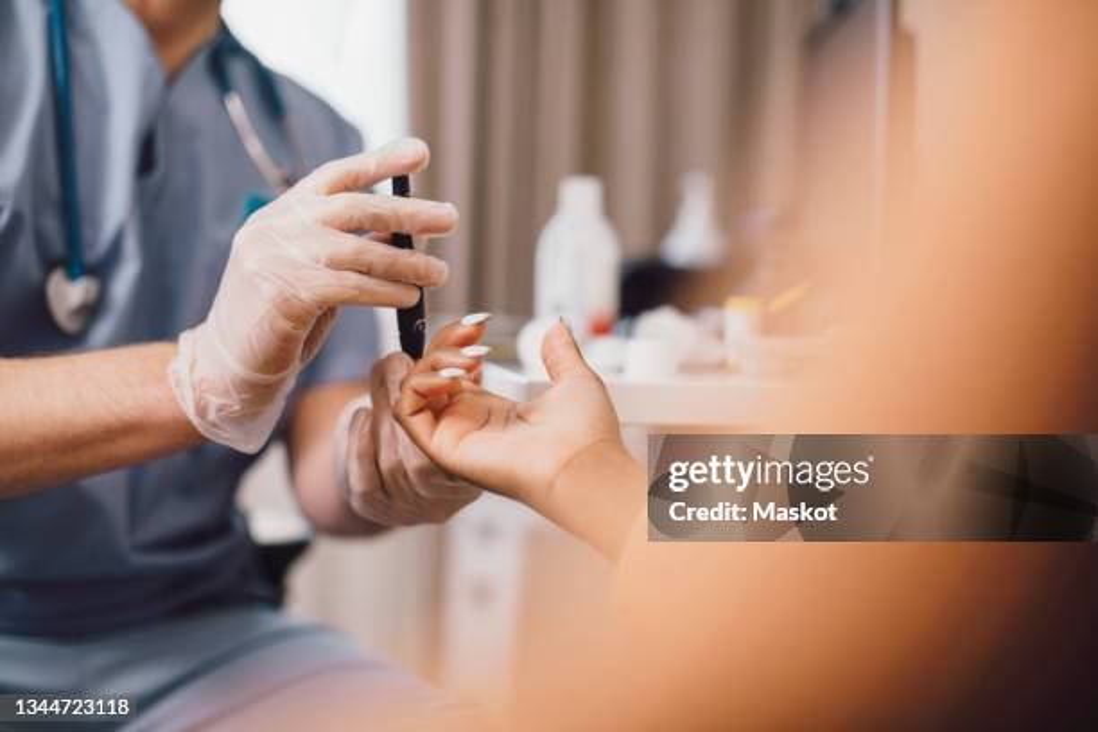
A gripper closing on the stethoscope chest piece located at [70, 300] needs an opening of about 1.7 inches.
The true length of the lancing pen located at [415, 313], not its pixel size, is 4.2 inches.
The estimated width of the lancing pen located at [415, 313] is 0.7 inches.
